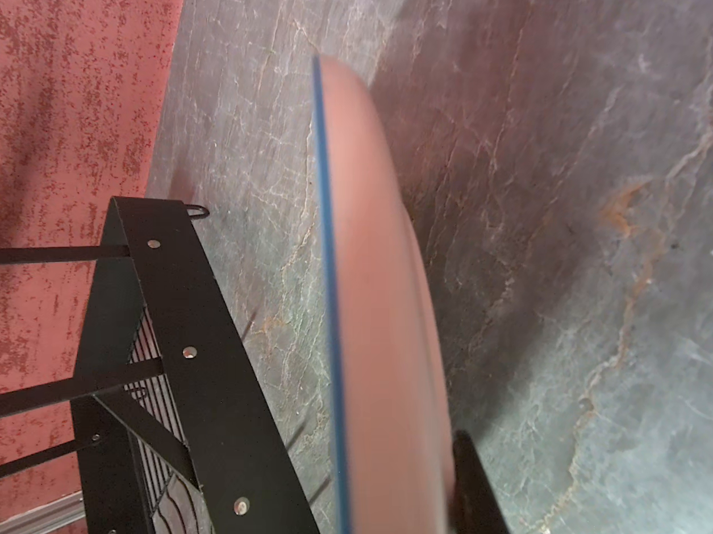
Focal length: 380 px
Depth of the surface at (503, 134) from the viewer (inches)? Answer in a sentence. -> The surface at (503, 134) lies at roughly 6.1 inches from the camera.
What distance is there between the surface at (679, 83) and the surface at (503, 134) (inches)? Answer in a sentence. -> Going straight from the surface at (679, 83) to the surface at (503, 134) covers 2.5 inches.
In this picture, how far from the camera is the surface at (638, 369) (inches)? Answer in a sentence. -> The camera's distance to the surface at (638, 369) comes out to 4.8 inches.
Between the surface at (183, 311) and the surface at (679, 83), which is nearer the lens? Answer in a sentence. -> In the depth comparison of the surface at (679, 83) and the surface at (183, 311), the closer one is the surface at (679, 83).
What is the depth value of the surface at (303, 1) (inches)? Answer in a sentence. -> The surface at (303, 1) has a depth from the camera of 10.0 inches.
What's the camera depth reading for the surface at (521, 242) (inches)? Answer in a sentence. -> The estimated depth of the surface at (521, 242) from the camera is 5.9 inches.
What's the camera depth reading for the surface at (607, 67) (inches)? Answer in a sentence. -> The range from the camera to the surface at (607, 67) is 4.8 inches.
how far away is the surface at (521, 242) from the surface at (303, 1)
Give it in inches. Answer in a sentence. -> Measured point to point, the surface at (303, 1) and the surface at (521, 242) are 8.5 inches apart.
